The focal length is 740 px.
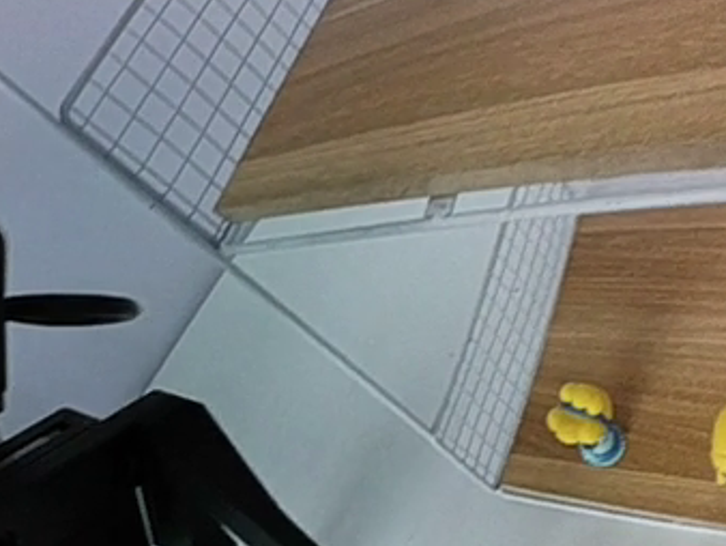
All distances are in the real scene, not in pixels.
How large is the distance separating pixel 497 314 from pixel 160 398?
0.245 m

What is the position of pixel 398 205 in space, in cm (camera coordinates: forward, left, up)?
(21.3, -1.0, 1.9)

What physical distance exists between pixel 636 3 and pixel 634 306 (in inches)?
10.37

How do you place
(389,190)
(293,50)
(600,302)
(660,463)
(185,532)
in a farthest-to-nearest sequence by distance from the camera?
(600,302), (660,463), (293,50), (389,190), (185,532)

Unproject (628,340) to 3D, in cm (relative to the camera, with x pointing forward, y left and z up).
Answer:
(40.3, -15.2, -3.6)

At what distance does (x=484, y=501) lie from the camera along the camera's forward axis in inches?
16.29

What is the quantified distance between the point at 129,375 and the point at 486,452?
16.96 inches

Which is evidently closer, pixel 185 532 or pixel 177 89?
pixel 185 532

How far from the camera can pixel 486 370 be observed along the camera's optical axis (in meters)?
0.395

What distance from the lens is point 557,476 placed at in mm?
382

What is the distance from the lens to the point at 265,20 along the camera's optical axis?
288 millimetres

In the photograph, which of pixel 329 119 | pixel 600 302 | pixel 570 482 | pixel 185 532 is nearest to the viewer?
pixel 185 532

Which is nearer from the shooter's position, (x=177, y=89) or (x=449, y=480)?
(x=177, y=89)

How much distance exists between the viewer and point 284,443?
543 mm

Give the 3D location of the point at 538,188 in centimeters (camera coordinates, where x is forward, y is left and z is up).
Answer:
(17.7, -4.3, 2.1)

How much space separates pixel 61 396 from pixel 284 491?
27.8 centimetres

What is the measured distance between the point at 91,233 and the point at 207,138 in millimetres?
438

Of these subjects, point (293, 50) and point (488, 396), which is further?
point (488, 396)

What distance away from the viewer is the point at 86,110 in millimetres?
227

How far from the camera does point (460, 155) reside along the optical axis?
0.191 metres

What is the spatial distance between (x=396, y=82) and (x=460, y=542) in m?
0.281

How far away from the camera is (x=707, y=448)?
1.107 feet

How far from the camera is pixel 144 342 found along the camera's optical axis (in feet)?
2.329
